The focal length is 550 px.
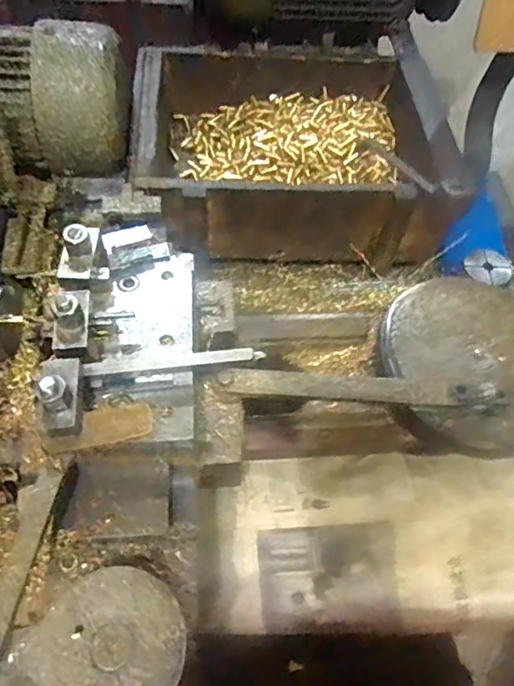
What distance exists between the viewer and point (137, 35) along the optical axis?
819 millimetres

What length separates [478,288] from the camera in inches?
22.43

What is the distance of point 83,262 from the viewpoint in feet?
1.461

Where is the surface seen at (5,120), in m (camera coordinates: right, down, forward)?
(-0.270, -0.238, 0.586)

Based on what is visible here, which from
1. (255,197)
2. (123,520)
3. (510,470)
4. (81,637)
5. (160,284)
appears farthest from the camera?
(255,197)

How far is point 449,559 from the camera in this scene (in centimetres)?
53.7

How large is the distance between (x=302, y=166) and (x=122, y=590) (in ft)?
1.921

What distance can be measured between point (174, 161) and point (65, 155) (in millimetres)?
223

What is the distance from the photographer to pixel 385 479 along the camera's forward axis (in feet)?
1.834

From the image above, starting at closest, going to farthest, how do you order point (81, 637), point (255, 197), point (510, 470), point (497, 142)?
point (81, 637), point (510, 470), point (255, 197), point (497, 142)

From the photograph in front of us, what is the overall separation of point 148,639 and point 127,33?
80.7 centimetres

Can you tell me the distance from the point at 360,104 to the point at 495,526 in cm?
62.3

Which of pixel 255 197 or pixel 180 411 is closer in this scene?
pixel 180 411

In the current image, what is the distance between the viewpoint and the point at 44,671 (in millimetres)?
353

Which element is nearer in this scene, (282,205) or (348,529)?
(348,529)

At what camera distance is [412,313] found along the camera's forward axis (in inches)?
21.72

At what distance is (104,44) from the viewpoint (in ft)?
2.010

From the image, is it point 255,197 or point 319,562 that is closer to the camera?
point 319,562

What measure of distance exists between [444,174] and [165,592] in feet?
1.995

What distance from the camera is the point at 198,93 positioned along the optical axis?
0.848 m

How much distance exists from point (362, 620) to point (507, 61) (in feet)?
2.516

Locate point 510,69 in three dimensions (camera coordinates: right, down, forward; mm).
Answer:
(370, -399, 798)

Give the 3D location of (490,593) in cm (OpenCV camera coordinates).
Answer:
(22.8, 24.4, 53.5)
